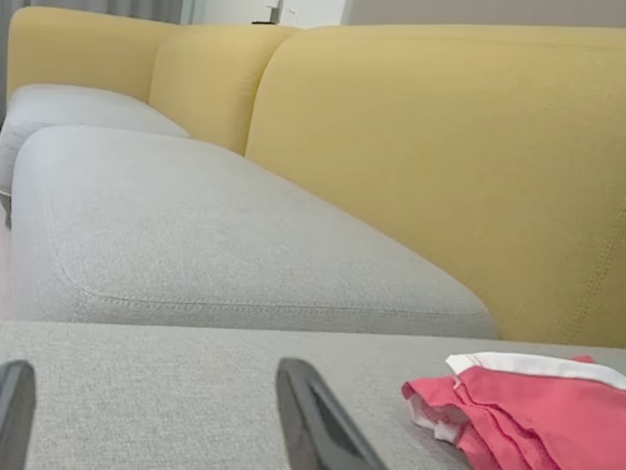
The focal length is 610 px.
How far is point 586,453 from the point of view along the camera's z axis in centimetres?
30.8

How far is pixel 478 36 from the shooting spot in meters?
1.070

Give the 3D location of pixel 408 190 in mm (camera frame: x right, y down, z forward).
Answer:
(148, -68, 1073)

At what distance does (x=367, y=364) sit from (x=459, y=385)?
0.098 metres

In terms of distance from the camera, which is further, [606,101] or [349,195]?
[349,195]

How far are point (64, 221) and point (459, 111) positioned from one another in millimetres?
601

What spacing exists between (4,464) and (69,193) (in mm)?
851

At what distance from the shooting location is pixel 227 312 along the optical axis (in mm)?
635

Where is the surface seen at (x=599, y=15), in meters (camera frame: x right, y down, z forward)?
(0.473, -0.364, 1.241)

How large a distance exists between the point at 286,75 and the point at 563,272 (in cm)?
94.2

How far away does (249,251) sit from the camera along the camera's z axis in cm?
73.0

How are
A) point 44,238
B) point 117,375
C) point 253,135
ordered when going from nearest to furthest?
point 117,375 → point 44,238 → point 253,135

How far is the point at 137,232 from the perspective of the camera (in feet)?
2.326

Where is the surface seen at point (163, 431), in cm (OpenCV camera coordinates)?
(-7.3, 10.0, 29.4)

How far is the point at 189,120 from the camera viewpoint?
2127 mm

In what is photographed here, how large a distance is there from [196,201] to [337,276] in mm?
255

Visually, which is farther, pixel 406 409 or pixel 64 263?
pixel 64 263

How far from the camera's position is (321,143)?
135.5cm

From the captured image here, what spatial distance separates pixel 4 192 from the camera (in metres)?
1.671

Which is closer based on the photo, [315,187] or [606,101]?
[606,101]

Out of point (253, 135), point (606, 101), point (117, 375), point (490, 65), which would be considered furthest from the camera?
point (253, 135)

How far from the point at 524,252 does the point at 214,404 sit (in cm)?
61.2

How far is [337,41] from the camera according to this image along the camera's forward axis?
143.0 centimetres
